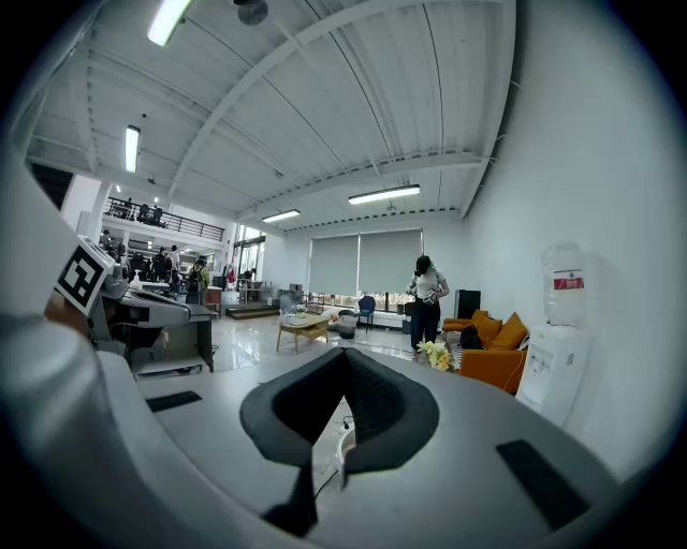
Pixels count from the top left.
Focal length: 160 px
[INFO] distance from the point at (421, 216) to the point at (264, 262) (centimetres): 564
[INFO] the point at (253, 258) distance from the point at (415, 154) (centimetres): 590
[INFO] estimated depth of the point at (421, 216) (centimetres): 361
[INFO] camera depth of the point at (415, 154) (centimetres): 188
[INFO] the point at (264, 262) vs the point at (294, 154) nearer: point at (294, 154)
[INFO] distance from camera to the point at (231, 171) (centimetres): 221
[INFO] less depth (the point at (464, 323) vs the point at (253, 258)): point at (464, 323)
